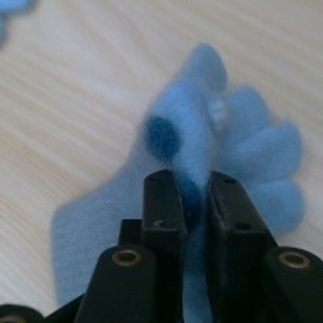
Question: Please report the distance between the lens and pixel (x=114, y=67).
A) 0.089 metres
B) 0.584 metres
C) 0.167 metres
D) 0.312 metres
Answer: C) 0.167 metres

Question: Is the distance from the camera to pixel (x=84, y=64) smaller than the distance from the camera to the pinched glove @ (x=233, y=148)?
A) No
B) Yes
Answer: A) No

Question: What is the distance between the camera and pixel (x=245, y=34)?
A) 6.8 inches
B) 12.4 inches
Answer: A) 6.8 inches

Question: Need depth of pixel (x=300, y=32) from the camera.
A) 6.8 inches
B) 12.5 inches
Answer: A) 6.8 inches

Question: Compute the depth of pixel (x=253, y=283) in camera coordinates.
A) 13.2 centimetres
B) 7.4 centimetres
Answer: B) 7.4 centimetres

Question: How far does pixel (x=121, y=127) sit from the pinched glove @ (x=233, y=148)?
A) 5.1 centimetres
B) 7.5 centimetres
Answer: A) 5.1 centimetres

